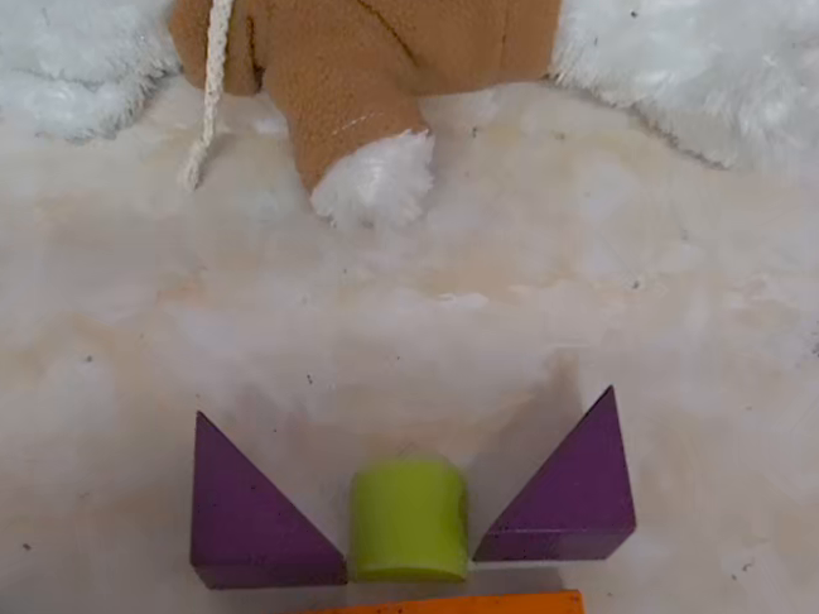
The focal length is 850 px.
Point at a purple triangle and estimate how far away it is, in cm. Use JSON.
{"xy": [572, 513], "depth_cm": 23.1}
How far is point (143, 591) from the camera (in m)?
0.249
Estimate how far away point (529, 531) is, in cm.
23.1
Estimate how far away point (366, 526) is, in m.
0.247
